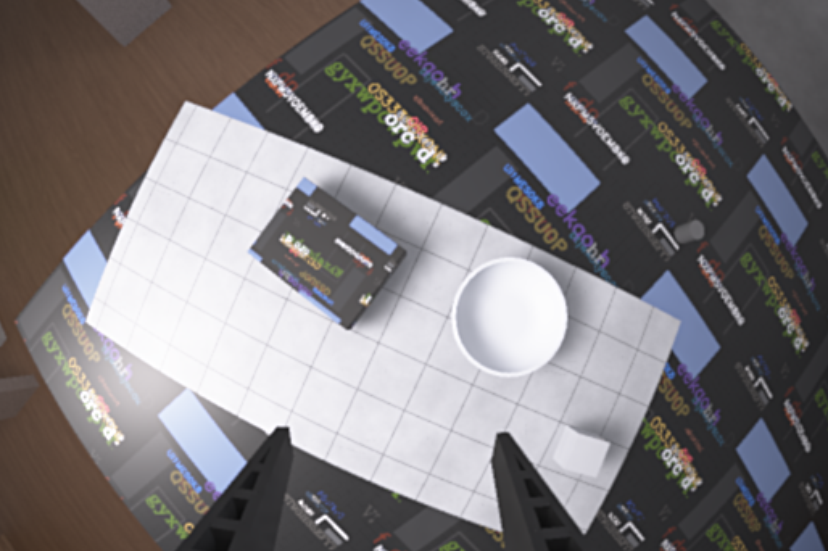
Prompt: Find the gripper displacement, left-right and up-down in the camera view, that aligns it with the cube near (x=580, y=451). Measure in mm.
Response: 170 mm to the right / 191 mm down

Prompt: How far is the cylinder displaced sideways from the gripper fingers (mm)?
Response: 300 mm to the right

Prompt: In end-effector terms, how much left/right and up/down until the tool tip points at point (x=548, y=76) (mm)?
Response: 164 mm to the right / 139 mm up

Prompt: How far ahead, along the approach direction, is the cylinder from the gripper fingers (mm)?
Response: 286 mm

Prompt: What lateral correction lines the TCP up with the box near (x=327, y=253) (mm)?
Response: 63 mm to the left

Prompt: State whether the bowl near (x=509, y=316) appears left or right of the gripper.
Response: right

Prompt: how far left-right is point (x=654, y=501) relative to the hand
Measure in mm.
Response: 283 mm to the right

